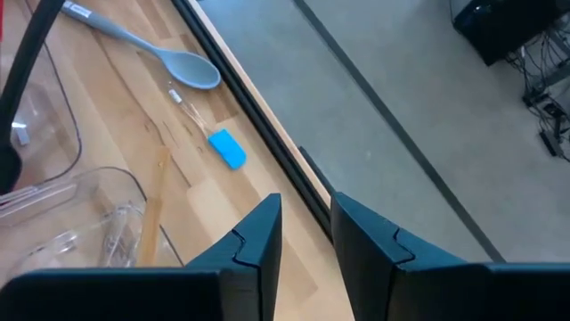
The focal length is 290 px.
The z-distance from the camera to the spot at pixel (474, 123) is 190 centimetres.
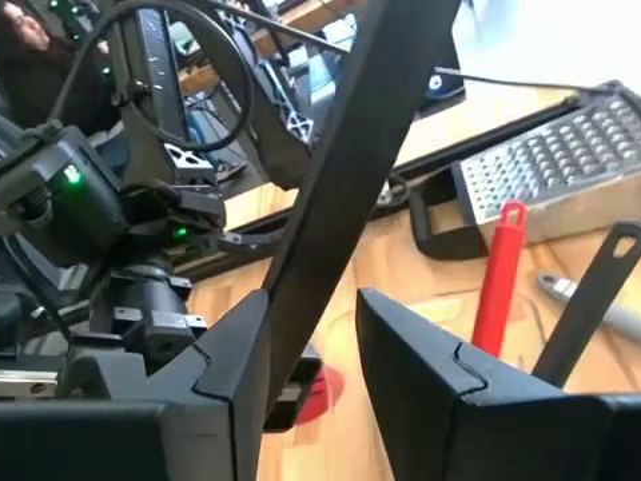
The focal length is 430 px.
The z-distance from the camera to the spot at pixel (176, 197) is 27 centimetres.
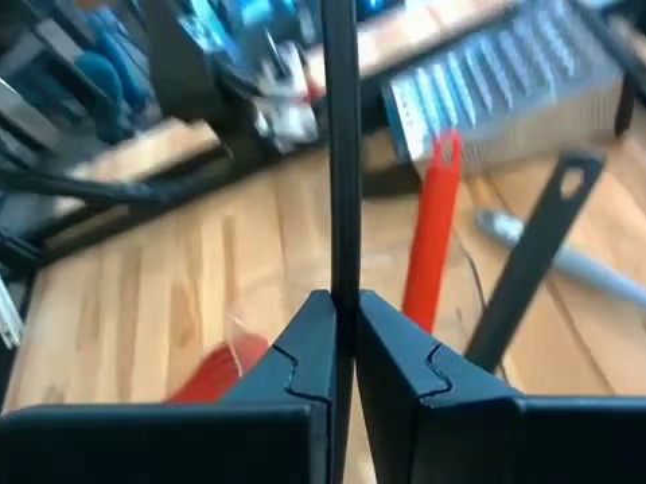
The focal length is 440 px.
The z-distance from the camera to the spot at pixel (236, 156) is 51 centimetres.
